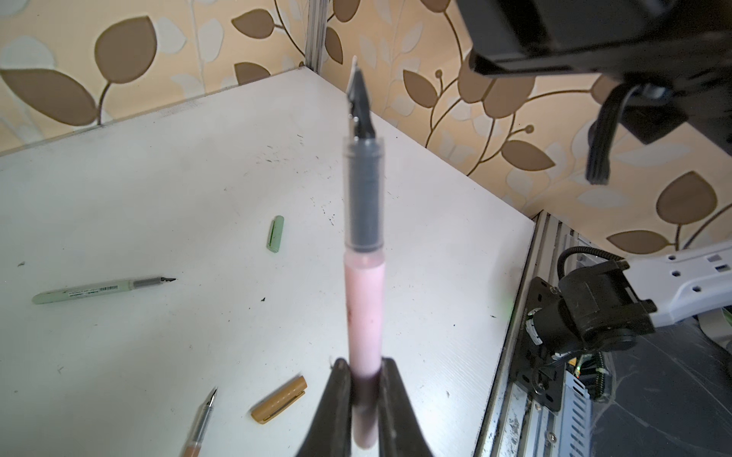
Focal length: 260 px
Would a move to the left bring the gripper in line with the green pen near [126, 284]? yes
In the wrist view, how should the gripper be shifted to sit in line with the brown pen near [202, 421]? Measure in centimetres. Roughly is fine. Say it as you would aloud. left sixteen centimetres, down eighteen centimetres
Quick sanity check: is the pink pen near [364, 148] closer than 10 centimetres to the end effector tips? yes
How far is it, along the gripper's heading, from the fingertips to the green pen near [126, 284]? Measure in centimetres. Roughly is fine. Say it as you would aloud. seventeen centimetres
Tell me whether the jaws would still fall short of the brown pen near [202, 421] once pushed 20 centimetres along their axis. no
